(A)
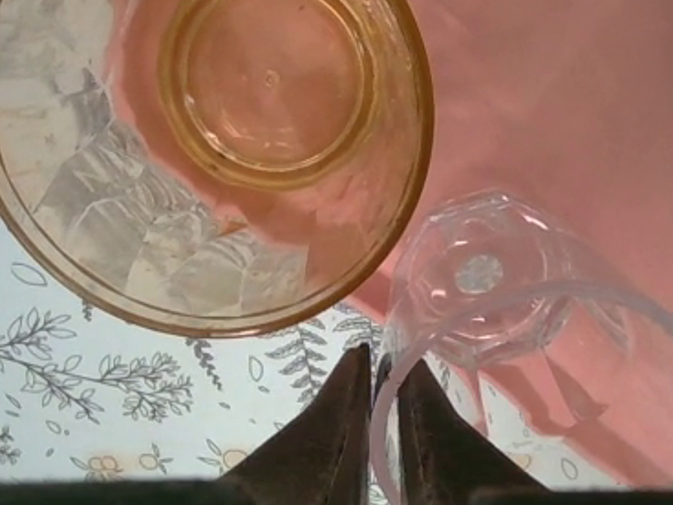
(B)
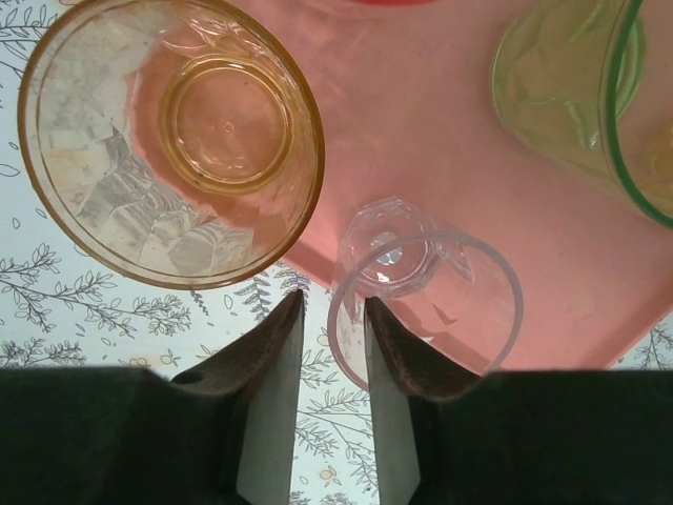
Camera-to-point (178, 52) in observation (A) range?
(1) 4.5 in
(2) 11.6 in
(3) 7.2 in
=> 3
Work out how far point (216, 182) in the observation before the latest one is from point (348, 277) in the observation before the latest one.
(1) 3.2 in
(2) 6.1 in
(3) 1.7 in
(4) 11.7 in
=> 1
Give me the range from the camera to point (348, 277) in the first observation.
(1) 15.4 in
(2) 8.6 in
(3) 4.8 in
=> 3
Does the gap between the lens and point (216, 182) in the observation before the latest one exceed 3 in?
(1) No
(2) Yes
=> 2
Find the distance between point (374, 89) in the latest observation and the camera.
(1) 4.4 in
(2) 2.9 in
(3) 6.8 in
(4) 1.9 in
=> 3
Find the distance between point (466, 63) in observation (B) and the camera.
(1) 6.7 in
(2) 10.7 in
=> 1
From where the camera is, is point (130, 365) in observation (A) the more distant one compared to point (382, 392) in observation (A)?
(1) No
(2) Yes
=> 2
